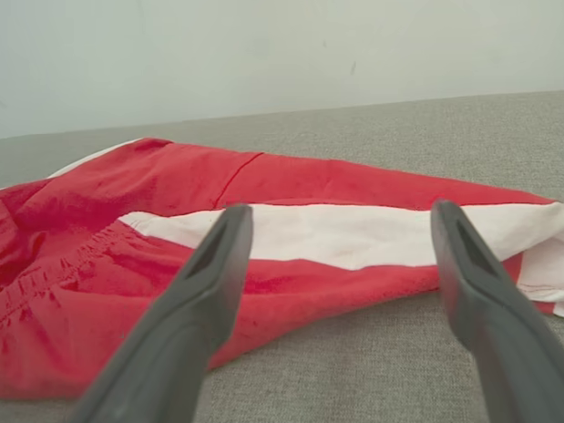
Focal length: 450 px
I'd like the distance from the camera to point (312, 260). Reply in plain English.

The z-distance from the camera to point (312, 260) is 0.218 metres.

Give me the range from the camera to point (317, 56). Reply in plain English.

Point (317, 56) sits 0.603 metres from the camera.

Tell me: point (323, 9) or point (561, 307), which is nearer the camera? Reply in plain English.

From the camera's viewpoint, the closer of point (323, 9) and point (561, 307) is point (561, 307).

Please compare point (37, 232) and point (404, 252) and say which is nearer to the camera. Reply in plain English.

Of point (37, 232) and point (404, 252), the shallower in depth is point (404, 252).

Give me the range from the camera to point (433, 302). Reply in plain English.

Measured from the camera, point (433, 302) is 0.210 metres away.

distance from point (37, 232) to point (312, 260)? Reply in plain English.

Point (37, 232) and point (312, 260) sit about 0.214 metres from each other.

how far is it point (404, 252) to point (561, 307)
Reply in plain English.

A string stretched from point (404, 252) to point (561, 307) would measure 0.076 metres.

